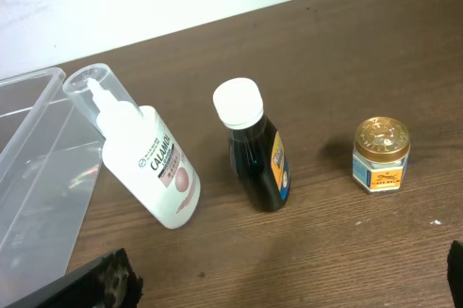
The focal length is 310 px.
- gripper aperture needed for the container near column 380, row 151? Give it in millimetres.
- About 39 millimetres, judging by the image.
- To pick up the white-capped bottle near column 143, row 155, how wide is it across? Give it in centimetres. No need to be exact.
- About 5 centimetres.
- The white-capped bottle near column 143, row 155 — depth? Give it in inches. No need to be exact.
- The white-capped bottle near column 143, row 155 sits about 8 inches away.
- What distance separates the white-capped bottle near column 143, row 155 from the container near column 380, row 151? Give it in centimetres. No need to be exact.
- Approximately 17 centimetres.
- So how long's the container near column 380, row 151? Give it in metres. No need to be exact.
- Looks like 0.06 metres.
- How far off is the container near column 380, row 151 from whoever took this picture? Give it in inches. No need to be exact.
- I'd estimate 9 inches.
